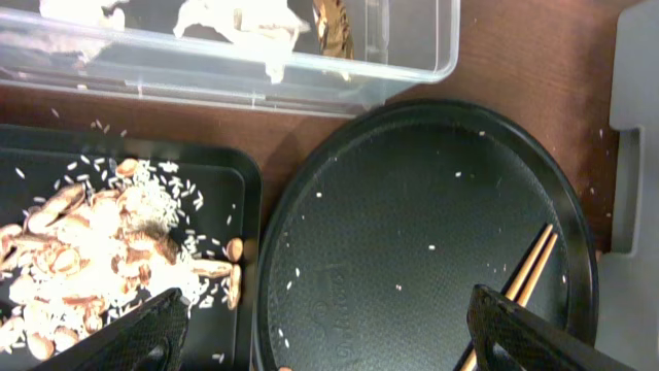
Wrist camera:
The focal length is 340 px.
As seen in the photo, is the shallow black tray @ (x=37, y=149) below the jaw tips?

No.

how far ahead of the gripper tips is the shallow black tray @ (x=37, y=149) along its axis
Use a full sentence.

Ignoring sideways offset, the shallow black tray @ (x=37, y=149) is ahead of the fingertips along the approach axis by 15.4cm.

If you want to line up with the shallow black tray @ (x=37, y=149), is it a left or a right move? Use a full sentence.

The lateral correction needed for the shallow black tray @ (x=37, y=149) is to the left.

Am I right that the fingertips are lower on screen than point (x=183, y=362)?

No.

